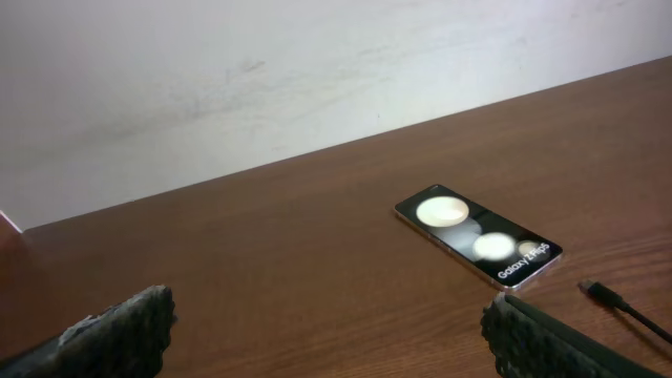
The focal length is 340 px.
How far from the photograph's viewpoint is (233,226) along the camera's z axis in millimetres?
479

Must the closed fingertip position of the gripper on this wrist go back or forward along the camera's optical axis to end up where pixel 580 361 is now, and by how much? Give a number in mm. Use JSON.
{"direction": "back", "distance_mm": 31}

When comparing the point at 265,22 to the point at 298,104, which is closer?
the point at 265,22

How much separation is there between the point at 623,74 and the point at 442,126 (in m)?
0.34

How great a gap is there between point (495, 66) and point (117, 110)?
64.5 centimetres

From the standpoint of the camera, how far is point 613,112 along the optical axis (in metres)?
0.49

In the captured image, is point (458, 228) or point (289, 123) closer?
point (458, 228)

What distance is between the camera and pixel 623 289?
0.857 feet

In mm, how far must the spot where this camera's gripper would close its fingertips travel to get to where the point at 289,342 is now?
225

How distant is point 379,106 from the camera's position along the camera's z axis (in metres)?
0.60

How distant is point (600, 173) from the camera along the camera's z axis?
384 millimetres

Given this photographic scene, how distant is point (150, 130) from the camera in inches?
22.80

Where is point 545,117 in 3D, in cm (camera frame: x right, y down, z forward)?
(32.8, -11.4, 53.2)

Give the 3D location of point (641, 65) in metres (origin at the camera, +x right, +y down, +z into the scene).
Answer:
(0.551, -0.225, 0.612)

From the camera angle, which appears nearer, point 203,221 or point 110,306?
point 110,306

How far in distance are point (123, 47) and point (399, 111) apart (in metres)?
0.46

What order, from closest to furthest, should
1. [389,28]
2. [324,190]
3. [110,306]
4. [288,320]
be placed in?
[288,320] → [110,306] → [324,190] → [389,28]

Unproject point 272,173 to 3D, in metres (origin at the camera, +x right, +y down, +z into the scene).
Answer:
(-0.112, -0.028, 0.594)

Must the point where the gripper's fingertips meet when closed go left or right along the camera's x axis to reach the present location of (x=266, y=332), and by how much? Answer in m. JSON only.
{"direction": "left", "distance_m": 0.063}

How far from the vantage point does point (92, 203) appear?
0.63 meters

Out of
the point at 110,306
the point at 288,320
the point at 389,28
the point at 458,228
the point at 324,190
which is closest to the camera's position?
the point at 288,320

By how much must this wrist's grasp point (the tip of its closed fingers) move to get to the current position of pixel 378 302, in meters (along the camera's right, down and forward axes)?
(0.038, 0.068, 0.211)

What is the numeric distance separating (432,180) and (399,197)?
54 millimetres

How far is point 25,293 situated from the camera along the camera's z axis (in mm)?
459

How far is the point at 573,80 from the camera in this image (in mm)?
620

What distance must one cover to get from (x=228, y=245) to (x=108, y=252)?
0.672ft

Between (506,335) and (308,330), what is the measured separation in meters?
0.24
